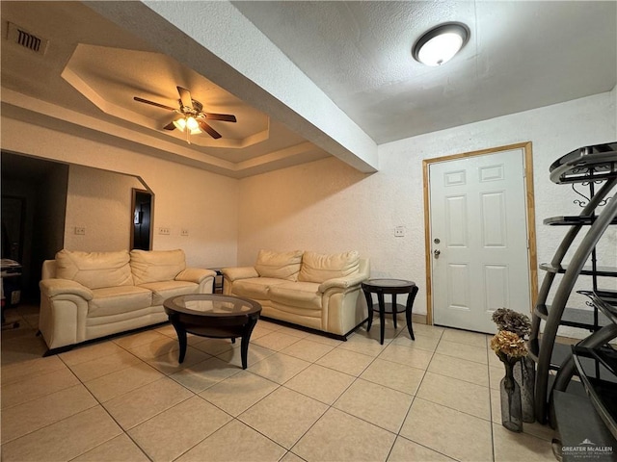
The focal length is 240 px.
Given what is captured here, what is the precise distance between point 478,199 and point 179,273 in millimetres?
4001

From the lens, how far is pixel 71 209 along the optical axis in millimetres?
3777

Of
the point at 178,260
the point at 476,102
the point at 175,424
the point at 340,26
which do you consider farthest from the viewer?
the point at 178,260

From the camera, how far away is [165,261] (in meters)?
3.43

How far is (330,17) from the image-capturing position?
1.54 metres

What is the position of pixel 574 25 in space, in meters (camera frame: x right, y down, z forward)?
(1.72, -1.33, 1.56)

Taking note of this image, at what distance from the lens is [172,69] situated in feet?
7.07

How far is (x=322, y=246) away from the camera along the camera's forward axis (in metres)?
3.88

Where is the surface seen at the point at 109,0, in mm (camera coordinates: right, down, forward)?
(-881, -1021, 1069)

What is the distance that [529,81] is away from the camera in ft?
6.87

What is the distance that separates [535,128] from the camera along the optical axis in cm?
251

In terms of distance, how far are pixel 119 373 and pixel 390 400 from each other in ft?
6.57

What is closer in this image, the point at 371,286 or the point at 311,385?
the point at 311,385

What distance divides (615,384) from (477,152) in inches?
97.8

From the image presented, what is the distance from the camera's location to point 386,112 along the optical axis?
2604 millimetres

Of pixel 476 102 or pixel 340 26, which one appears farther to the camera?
pixel 476 102

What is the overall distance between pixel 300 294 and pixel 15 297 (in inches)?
172

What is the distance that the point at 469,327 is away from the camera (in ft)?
9.10

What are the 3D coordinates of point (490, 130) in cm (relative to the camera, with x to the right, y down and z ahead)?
(205, -113, 272)

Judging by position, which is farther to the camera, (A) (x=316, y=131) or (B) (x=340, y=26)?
(A) (x=316, y=131)

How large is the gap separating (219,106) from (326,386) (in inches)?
118

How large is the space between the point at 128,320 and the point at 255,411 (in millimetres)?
1948

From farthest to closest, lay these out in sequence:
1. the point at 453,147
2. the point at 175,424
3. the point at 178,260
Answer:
the point at 178,260, the point at 453,147, the point at 175,424
